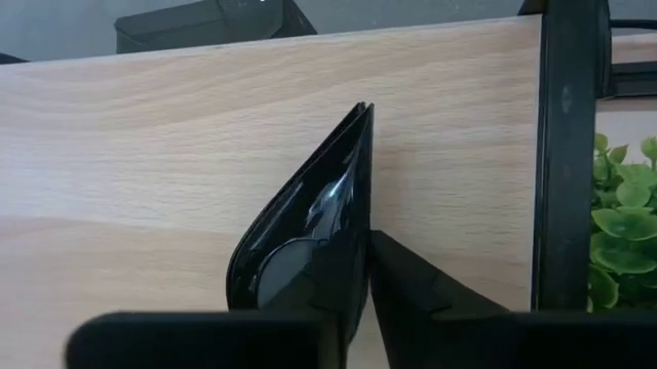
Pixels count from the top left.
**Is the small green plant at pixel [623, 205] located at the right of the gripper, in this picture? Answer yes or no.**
Yes

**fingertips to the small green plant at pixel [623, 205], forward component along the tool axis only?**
0.3 inches

